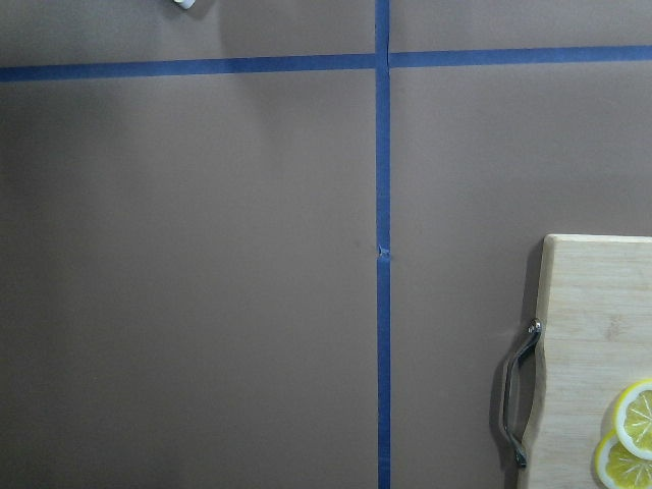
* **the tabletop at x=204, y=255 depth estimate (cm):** 33.0
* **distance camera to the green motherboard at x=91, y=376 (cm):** Can't see any green motherboard
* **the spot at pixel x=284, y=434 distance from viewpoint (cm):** 35.1
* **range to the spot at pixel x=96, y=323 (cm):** 34.2
